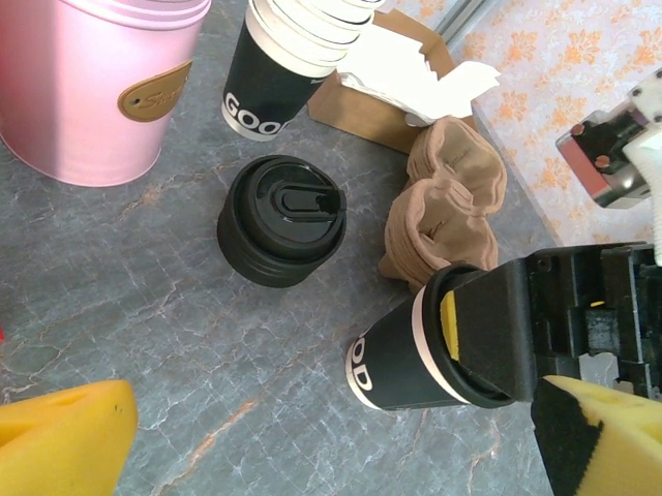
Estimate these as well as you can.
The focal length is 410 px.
**Question:** Where do I need to move, side to side and up and down, to be pointing at the pink cup? In cm, please. Format: JSON Count right and up as positive.
**Answer:** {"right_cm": -12.0, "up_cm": 6.5}

**Question:** Tell me how far into the scene the pink cup sits, measured from the camera. In cm, please. Format: JSON
**Answer:** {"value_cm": 20.4}

